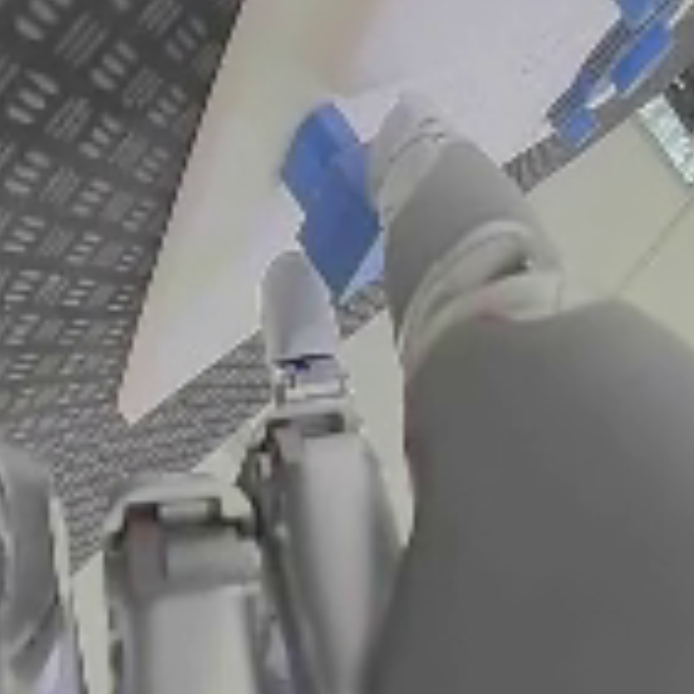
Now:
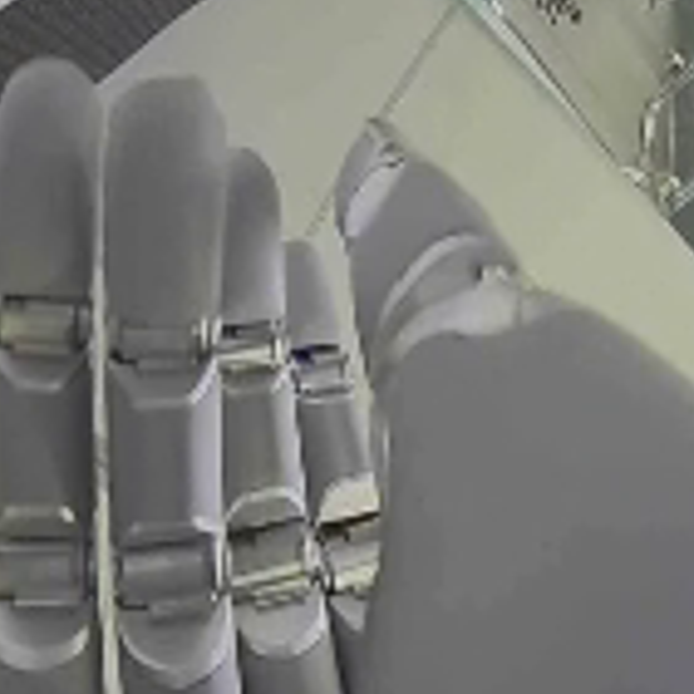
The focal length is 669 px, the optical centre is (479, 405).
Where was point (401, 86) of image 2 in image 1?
[634, 268]
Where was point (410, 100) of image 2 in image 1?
[652, 288]
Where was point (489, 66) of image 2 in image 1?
out of view
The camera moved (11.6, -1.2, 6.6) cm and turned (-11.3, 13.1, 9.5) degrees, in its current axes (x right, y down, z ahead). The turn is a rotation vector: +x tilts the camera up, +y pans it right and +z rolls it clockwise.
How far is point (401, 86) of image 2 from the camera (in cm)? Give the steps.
In image 1: (634, 268)
Lens distortion: too large to triangulate
Estimated depth ≈ 115.2 cm
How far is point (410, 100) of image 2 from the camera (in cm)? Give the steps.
In image 1: (652, 288)
Lens distortion: too large to triangulate
Estimated depth ≈ 116.0 cm
